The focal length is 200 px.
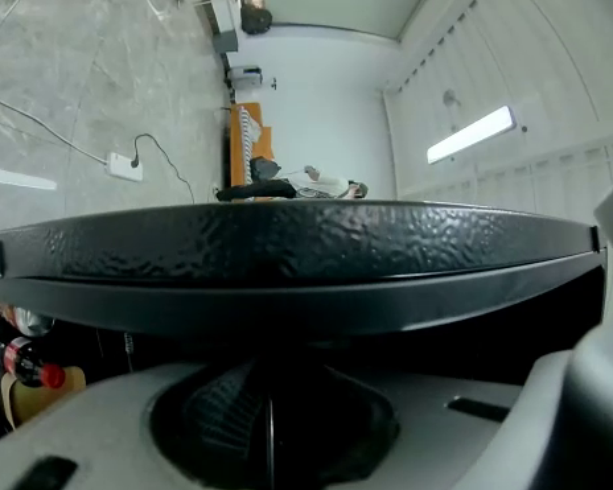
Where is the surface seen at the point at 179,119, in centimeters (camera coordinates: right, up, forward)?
(-88.2, 93.5, 111.3)

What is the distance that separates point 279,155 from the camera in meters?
2.83

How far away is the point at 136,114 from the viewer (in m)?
0.66

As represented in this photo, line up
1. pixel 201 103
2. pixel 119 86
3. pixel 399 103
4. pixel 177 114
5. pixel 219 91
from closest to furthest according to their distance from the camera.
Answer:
pixel 119 86 → pixel 177 114 → pixel 201 103 → pixel 219 91 → pixel 399 103

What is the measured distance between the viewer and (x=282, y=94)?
277.4cm

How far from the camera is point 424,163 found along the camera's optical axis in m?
2.68

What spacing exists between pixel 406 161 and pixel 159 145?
3.37 meters

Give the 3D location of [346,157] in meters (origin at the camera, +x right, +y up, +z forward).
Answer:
(0.659, 1.355, 3.022)

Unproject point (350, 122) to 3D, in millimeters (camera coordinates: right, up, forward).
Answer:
(782, 1988, 3004)

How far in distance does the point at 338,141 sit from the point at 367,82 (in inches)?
50.51

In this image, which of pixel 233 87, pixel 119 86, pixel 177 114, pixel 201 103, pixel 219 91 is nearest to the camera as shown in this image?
pixel 119 86

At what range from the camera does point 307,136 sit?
9.478 ft

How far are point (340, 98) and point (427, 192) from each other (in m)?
2.03

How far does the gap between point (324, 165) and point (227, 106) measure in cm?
177.4

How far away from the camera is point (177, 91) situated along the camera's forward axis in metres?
1.04

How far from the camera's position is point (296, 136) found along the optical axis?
2.86 m

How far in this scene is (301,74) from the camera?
2663 mm

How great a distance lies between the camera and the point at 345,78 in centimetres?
279.1

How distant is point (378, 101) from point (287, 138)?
184.2 cm

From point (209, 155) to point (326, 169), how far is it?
5.797 feet

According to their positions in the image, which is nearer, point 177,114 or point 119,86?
point 119,86

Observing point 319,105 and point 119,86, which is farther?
point 319,105

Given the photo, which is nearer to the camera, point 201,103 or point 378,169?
point 201,103
